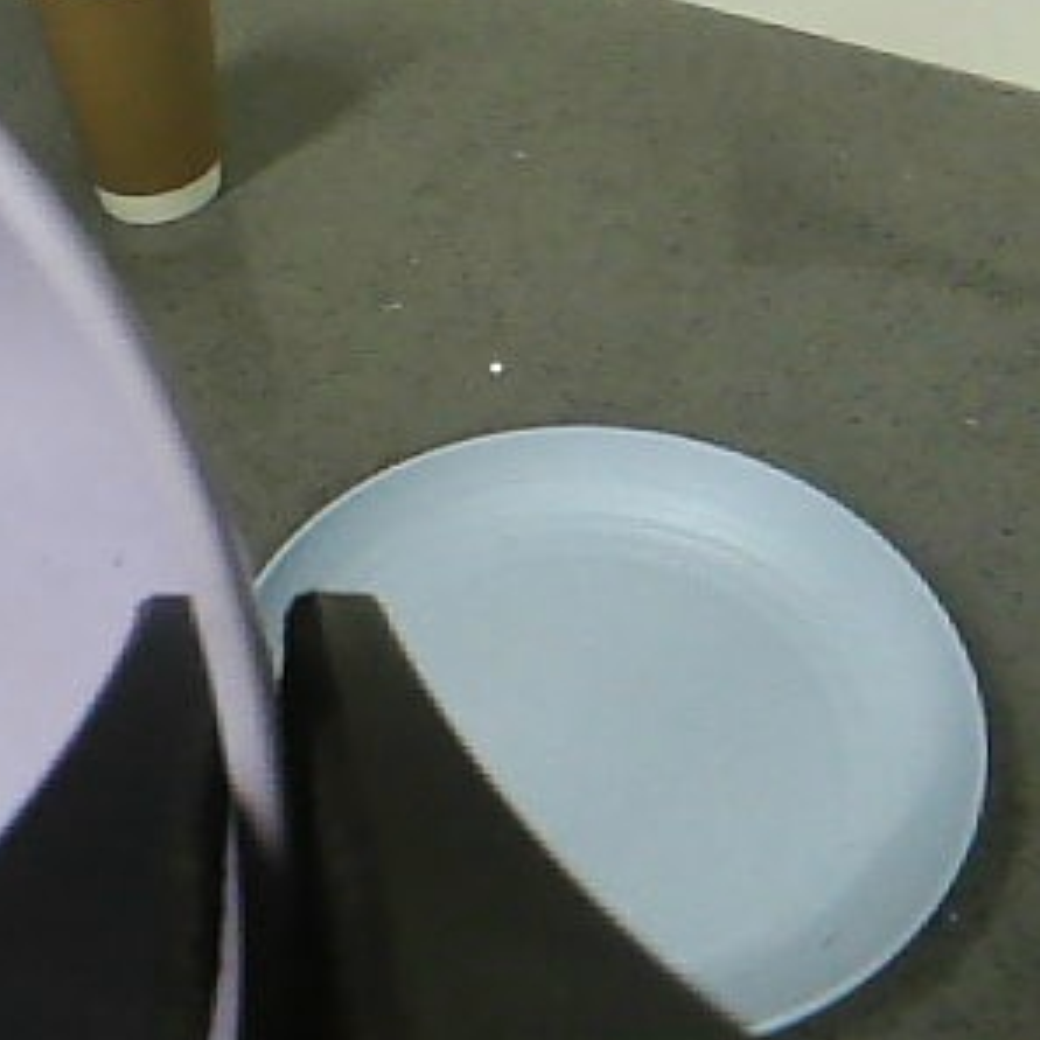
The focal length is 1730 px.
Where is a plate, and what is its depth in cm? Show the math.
Position in the image: (691, 660)
Edges: (435, 453), (941, 896)
Span in pixels = √((941 − 435)² + (896 − 453)²) = 673 px
True span ≈ 20.8 cm
Depth = focal length × true span / span in pixels = 1730 × 20.8 / 673 = 53.5 cm
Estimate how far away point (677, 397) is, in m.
0.64
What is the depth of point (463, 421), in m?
0.65
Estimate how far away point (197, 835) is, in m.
0.09
